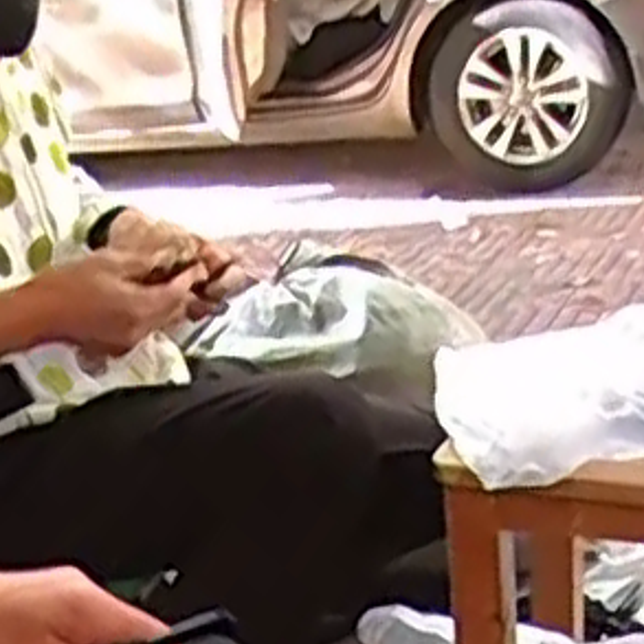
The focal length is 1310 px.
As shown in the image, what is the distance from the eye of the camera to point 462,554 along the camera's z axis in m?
0.918

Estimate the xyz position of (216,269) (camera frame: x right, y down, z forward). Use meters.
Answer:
(-0.086, -0.043, 1.090)

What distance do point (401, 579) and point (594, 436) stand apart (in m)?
0.402

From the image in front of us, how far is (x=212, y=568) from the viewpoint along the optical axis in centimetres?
122.1

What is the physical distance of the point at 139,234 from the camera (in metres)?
1.137

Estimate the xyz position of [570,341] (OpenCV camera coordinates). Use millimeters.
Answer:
(181, 14, 945)

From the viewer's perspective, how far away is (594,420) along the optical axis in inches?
33.59

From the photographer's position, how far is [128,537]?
121.2 centimetres

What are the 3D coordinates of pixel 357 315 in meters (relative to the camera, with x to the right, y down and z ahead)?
(0.038, -0.007, 1.421)

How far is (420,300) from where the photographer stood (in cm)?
144.4

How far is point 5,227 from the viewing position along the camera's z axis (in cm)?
104.9

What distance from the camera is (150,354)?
1.172 meters

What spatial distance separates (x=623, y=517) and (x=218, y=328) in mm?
756

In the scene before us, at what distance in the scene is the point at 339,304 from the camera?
1.450 meters
